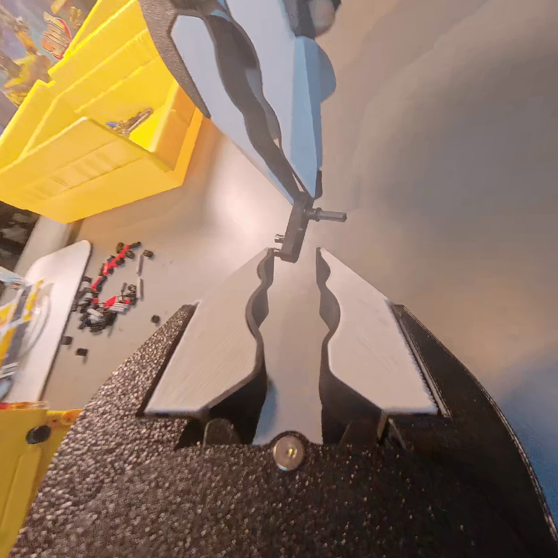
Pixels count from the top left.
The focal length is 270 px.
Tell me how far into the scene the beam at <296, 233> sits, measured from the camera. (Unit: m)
About 0.143 m.
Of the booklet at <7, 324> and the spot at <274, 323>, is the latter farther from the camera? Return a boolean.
False
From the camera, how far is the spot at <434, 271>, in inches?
About 5.9 in.
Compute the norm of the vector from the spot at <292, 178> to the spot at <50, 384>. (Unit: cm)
About 34.0 cm.
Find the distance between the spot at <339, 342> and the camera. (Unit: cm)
About 8.0 cm.
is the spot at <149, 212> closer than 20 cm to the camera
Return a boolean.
False
